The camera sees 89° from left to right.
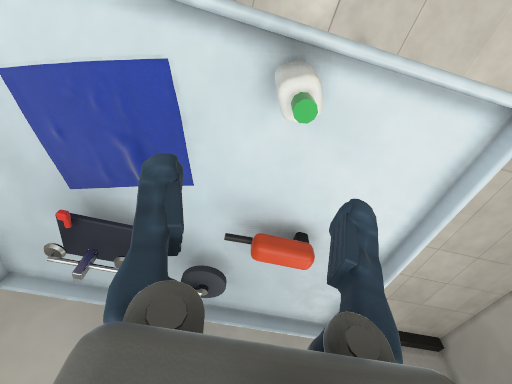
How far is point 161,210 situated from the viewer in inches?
3.42

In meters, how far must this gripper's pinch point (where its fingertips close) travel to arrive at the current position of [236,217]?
0.47

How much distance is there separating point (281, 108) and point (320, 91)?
50 mm

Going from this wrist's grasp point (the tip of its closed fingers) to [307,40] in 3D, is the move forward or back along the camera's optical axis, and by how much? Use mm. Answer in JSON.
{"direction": "forward", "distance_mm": 217}

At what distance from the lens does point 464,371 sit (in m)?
2.12

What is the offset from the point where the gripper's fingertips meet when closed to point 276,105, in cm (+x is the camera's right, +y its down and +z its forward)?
(3.2, -14.7, 31.1)

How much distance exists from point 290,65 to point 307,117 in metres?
0.12

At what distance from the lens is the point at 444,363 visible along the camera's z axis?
2.27 metres

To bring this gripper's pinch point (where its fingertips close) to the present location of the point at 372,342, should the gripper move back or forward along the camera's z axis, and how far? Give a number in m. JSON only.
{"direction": "back", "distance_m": 0.055}

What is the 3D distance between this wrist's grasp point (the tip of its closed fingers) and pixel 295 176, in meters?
0.40

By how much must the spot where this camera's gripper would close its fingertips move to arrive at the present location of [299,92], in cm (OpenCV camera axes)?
(4.9, -11.9, 18.3)

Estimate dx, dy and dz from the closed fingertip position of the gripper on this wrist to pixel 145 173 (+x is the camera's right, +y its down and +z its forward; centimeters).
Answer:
(-4.5, -0.8, -2.5)

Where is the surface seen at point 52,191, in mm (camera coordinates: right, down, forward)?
(-437, -1, 555)

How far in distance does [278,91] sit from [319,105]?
53 mm

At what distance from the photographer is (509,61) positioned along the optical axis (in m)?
1.04

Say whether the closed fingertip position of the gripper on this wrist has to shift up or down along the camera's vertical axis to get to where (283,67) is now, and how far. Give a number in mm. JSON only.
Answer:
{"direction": "up", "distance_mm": 178}

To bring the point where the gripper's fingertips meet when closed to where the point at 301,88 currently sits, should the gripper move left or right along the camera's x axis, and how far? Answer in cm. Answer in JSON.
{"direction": "right", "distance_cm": 5.1}

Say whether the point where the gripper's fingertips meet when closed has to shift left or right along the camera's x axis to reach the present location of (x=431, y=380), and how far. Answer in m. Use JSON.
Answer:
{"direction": "right", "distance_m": 0.031}

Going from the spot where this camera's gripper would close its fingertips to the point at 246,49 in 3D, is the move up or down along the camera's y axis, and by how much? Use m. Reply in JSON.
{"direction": "up", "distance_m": 0.214}

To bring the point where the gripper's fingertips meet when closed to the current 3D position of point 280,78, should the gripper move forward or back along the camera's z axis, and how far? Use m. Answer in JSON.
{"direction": "forward", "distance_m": 0.205}
